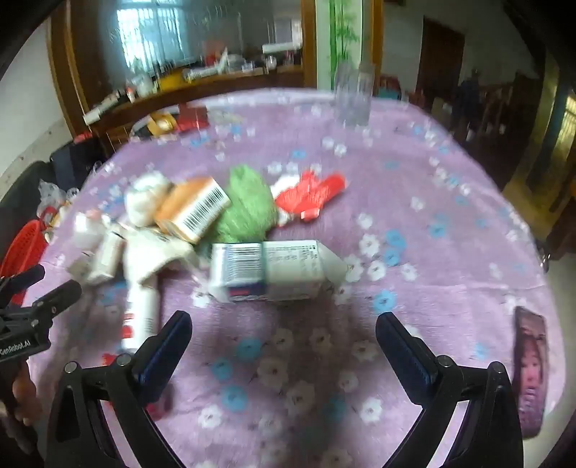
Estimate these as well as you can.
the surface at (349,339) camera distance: 16 centimeters.
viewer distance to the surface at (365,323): 16 centimeters.
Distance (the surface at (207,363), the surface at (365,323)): 13 centimeters.
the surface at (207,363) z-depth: 15 centimeters.
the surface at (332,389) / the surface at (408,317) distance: 9 centimeters.
